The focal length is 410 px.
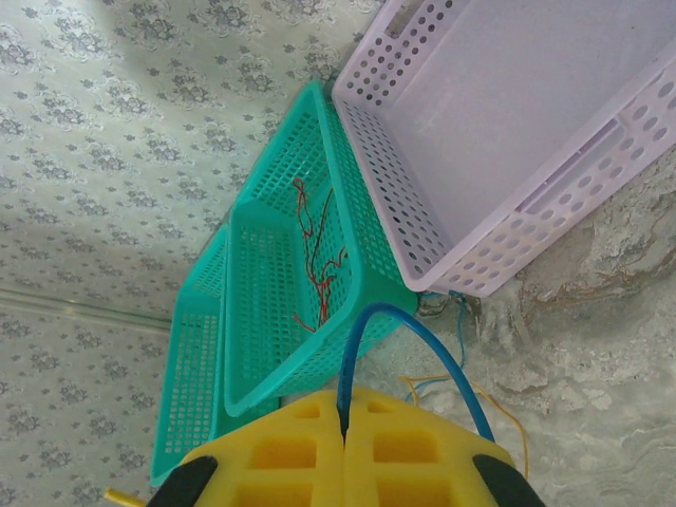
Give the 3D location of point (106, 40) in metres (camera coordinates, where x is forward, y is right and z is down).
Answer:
(0.481, -0.275, -0.251)

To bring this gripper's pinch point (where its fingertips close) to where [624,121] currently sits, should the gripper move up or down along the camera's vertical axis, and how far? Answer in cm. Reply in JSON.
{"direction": "up", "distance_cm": 10.8}

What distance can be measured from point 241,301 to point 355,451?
19.86 inches

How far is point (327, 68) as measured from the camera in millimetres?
535

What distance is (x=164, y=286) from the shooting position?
88.7cm

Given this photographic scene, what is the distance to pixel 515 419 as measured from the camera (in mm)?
291

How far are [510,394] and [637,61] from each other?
0.253 meters

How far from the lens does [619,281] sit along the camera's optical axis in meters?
0.261

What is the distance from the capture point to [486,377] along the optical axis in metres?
0.321

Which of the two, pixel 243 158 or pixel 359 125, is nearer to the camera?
pixel 359 125

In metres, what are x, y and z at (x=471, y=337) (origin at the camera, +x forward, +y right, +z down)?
(0.342, 0.110, 0.069)

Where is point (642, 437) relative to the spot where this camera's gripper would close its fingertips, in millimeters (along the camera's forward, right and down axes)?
(136, 169, 68)

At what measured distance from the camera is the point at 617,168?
0.256m

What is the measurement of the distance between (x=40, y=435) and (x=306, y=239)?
2.026 feet

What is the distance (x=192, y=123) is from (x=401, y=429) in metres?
0.593

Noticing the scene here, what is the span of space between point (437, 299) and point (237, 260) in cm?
31.7

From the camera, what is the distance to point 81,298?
888 millimetres

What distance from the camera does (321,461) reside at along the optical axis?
0.206 feet

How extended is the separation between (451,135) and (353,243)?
0.599ft

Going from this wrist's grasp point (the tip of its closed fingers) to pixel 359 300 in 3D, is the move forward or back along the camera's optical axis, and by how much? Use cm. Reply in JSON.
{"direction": "forward", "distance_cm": 22.0}

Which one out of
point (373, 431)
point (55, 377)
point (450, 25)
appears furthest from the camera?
point (55, 377)

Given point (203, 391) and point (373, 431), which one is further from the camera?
point (203, 391)

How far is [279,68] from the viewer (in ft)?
1.736

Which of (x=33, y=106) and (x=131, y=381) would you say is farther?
(x=131, y=381)

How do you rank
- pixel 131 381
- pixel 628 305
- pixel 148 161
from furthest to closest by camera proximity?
1. pixel 131 381
2. pixel 148 161
3. pixel 628 305

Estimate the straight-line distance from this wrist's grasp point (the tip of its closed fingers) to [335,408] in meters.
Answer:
0.014

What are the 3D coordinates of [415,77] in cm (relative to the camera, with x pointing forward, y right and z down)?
(51.0, 9.5, -21.9)
